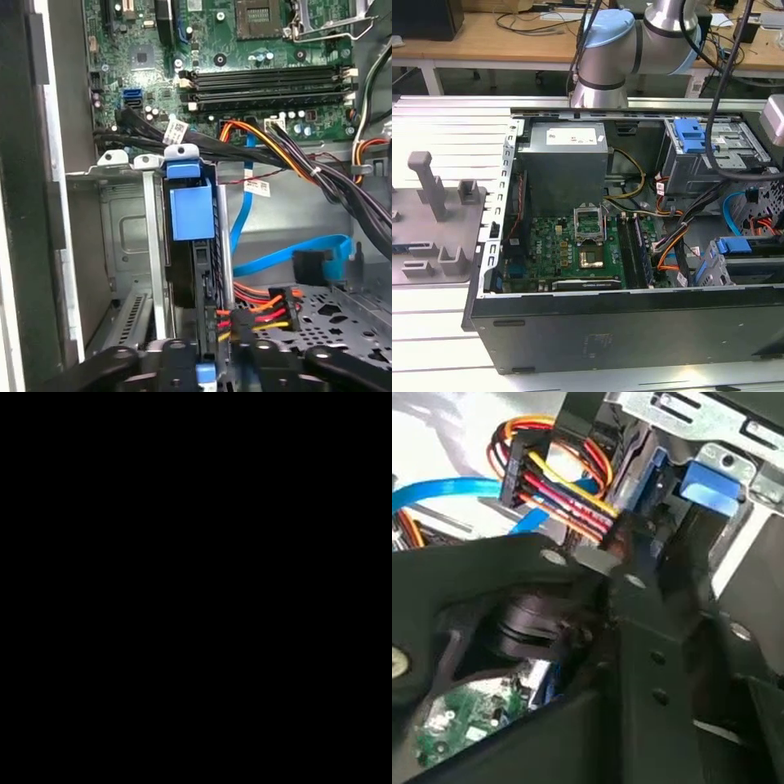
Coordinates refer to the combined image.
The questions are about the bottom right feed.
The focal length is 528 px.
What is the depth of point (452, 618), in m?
0.086
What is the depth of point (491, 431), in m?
0.300
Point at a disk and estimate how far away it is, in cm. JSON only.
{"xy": [710, 489], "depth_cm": 14.7}
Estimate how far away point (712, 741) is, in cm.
8.9
